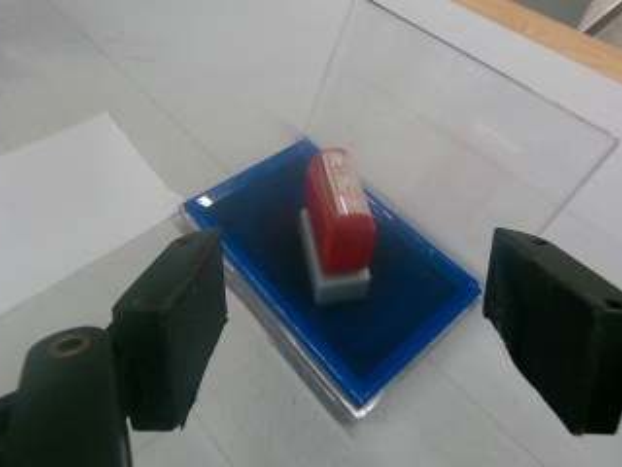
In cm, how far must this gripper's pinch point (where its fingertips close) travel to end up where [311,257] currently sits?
7.7

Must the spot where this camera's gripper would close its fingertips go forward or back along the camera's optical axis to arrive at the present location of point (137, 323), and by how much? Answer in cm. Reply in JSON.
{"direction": "back", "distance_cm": 4.3}

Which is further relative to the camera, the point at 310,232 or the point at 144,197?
the point at 144,197

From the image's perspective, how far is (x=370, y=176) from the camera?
0.261 meters

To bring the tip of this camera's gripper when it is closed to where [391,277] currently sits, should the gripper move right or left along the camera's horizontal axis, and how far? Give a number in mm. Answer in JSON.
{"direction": "right", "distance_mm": 28}

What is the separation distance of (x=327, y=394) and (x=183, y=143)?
17.9 cm

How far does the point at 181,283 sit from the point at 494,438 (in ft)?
0.520

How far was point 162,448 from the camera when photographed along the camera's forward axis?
167 mm

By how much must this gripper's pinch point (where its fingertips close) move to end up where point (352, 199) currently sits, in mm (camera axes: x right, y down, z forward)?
(5, -19, 51)

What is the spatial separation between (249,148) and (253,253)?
92 mm

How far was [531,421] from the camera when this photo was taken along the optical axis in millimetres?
179

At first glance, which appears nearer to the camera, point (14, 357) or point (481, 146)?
point (14, 357)

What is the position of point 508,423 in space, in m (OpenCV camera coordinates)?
(0.084, 0.081, 0.178)

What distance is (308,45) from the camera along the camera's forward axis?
0.348 metres

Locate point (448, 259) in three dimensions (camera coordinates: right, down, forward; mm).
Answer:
(67, 13, 204)

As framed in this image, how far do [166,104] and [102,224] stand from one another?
0.108 meters

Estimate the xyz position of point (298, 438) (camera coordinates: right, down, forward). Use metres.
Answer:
(-0.005, 0.083, 0.171)

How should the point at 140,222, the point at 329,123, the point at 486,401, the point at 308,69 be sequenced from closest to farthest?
the point at 486,401 < the point at 140,222 < the point at 329,123 < the point at 308,69

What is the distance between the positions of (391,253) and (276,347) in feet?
0.233

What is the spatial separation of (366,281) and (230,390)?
2.94 inches

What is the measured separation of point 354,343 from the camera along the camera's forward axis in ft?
0.591

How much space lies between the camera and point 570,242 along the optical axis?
0.778 ft

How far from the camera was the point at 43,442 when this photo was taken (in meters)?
0.050

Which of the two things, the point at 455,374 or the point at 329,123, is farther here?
the point at 329,123

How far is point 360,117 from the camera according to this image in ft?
0.958

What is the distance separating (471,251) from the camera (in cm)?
23.0

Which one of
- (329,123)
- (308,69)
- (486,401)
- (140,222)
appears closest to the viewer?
(486,401)
